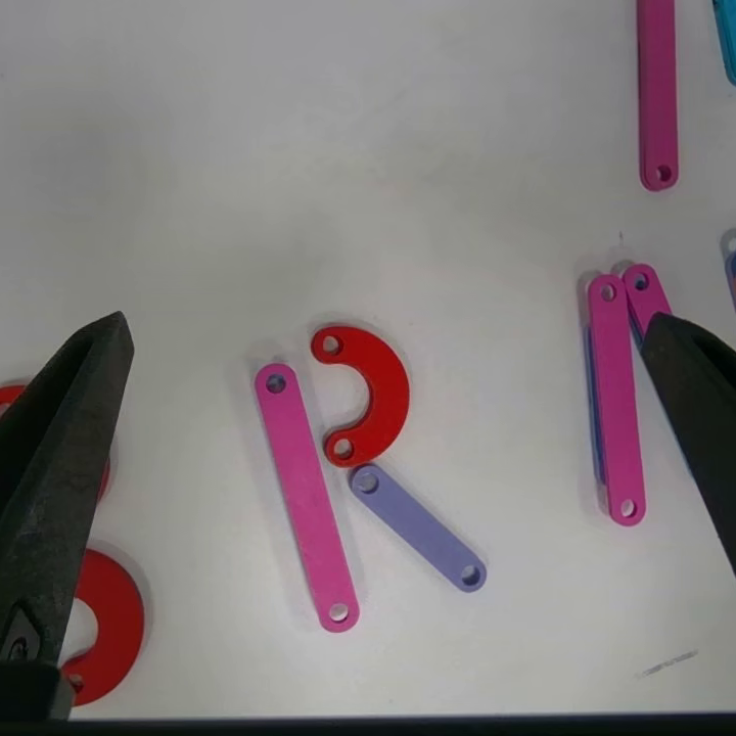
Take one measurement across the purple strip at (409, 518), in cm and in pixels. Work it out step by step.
Actual size ≈ 9.0 cm
Endpoints: (354, 469), (482, 585)
Apparent size = √((482 − 354)² + (585 − 469)²) = 173 px
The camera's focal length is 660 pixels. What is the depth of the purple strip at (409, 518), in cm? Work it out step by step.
Distance from the camera = focal length × actual size / apparent size = 660 × 9.0 / 173 = 34.3 cm
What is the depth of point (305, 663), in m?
0.32
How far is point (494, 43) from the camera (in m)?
0.34
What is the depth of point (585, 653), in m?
0.34
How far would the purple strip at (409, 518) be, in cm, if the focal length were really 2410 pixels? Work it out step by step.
Distance from the camera = focal length × actual size / apparent size = 2410 × 9.0 / 173 = 125.4 cm
